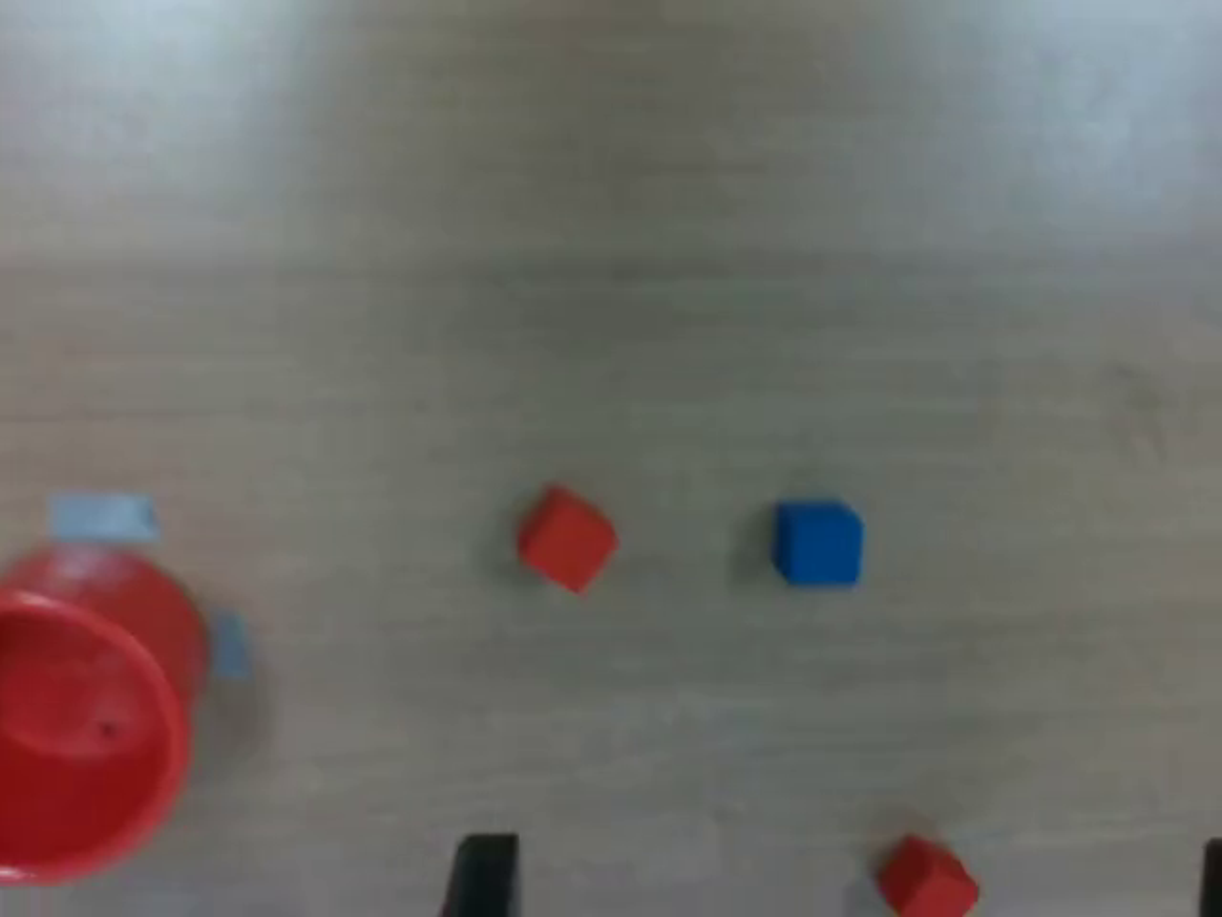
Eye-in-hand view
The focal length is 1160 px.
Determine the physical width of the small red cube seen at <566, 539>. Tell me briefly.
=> 3.1 cm
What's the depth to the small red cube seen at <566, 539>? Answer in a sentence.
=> The small red cube seen at <566, 539> sits about 40.2 cm away.
